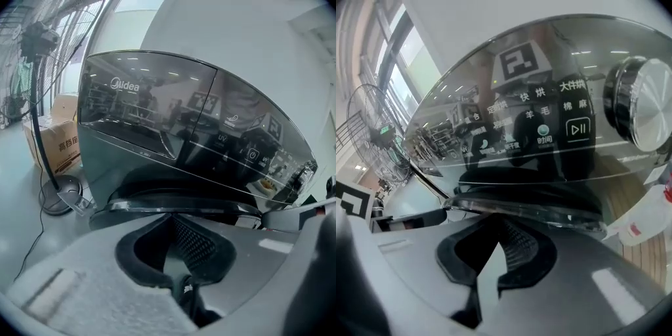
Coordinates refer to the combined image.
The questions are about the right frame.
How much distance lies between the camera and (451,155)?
0.412ft

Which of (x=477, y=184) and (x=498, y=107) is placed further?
(x=477, y=184)

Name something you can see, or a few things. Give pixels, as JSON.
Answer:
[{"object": "dial", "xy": [645, 106]}]

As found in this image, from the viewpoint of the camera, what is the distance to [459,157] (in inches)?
4.78

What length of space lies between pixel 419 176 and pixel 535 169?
941 millimetres

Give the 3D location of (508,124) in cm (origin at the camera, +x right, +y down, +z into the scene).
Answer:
(0.4, -3.4, 7.2)

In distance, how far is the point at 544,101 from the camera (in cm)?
5.4

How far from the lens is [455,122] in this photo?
8.5 cm

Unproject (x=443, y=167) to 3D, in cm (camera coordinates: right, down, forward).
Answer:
(-11.1, 0.0, 16.6)

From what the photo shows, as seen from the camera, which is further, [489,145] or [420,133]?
[420,133]

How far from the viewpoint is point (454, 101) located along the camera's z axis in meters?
0.07

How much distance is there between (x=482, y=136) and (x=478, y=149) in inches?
0.68

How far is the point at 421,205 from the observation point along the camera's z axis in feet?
4.40

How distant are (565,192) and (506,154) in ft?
0.30

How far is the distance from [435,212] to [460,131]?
6.08 inches

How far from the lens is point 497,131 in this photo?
3.15 inches

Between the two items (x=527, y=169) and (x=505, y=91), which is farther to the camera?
(x=527, y=169)

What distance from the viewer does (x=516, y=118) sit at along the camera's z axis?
6.7 centimetres
